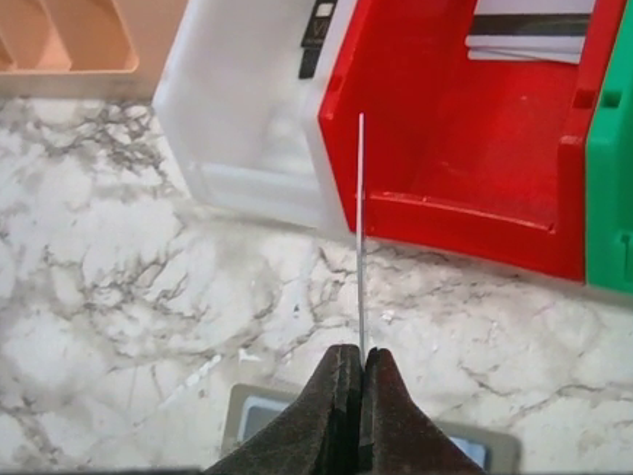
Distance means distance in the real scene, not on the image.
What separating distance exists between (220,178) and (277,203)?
0.040 meters

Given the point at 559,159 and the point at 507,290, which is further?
the point at 507,290

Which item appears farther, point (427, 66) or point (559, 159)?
point (427, 66)

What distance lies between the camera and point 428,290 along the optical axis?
1.048ft

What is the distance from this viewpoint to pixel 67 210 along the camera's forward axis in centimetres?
53.0

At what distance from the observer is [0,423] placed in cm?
50.9

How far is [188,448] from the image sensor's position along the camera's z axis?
387 millimetres

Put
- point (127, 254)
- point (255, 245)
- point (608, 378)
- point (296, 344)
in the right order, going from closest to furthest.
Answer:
1. point (608, 378)
2. point (296, 344)
3. point (255, 245)
4. point (127, 254)

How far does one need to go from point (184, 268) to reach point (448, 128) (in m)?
0.202

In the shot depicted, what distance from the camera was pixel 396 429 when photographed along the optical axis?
3.57 inches

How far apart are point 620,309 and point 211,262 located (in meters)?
0.254

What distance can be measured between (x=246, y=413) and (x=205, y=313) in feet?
0.289

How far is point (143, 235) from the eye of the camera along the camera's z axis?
1.530ft

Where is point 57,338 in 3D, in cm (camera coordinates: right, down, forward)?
(-19.3, 7.7, 49.4)

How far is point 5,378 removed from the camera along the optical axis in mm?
521

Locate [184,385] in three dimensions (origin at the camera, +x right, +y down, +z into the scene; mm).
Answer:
(-82, 93, 403)

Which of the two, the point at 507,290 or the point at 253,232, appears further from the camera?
the point at 253,232

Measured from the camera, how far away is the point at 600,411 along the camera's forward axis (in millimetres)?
254

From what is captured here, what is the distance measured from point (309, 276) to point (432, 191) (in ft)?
0.292

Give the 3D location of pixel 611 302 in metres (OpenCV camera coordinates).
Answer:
(0.130, 0.028, 0.264)

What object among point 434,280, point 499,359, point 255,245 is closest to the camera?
point 499,359

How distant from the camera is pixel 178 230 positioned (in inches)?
17.52

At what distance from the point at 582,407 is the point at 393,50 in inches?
7.29
